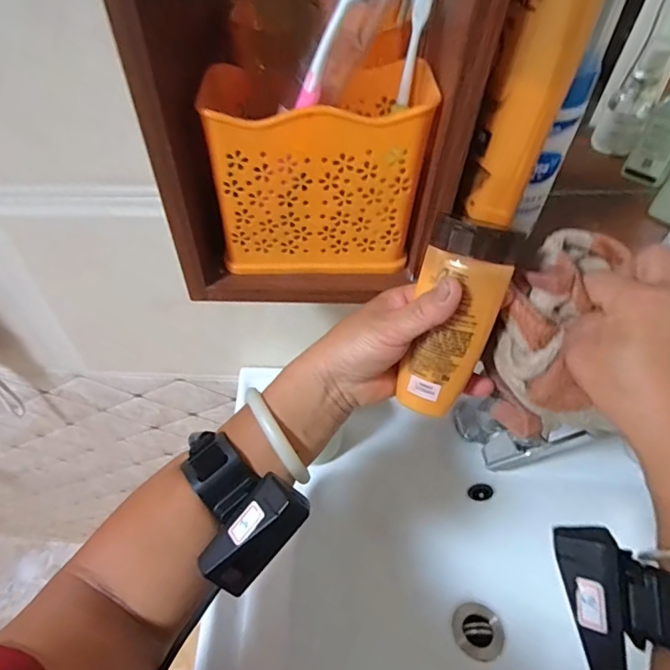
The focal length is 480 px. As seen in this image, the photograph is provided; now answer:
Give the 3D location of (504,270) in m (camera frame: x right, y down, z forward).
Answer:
(0.093, -0.037, 0.281)

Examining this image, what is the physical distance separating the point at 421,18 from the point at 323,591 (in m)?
0.61

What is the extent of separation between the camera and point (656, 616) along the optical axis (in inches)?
9.82

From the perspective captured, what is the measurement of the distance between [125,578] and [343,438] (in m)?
0.32

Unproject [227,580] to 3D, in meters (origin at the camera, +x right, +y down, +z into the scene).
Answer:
(-0.061, 0.137, 0.262)

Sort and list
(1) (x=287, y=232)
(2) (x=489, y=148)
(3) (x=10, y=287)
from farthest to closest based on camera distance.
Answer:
1. (3) (x=10, y=287)
2. (1) (x=287, y=232)
3. (2) (x=489, y=148)

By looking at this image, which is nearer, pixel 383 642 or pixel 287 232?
pixel 287 232

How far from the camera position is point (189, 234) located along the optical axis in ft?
0.97

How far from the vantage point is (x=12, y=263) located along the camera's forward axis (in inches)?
20.78

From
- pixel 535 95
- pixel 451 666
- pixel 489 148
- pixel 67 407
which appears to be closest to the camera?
pixel 535 95

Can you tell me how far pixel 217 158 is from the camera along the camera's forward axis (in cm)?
27.2

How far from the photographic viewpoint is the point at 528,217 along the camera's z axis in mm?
361

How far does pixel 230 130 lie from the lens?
0.852ft

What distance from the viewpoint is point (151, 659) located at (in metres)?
0.27

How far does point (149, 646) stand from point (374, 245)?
28.6 cm

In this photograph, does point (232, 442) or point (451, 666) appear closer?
point (232, 442)

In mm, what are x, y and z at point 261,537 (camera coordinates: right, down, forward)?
(-42, 112, 260)

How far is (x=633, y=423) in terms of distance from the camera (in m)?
0.26

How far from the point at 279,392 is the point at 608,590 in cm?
20.5

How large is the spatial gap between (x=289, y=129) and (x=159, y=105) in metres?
0.07

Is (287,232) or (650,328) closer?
(650,328)

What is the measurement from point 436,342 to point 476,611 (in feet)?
1.45

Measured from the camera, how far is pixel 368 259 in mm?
341
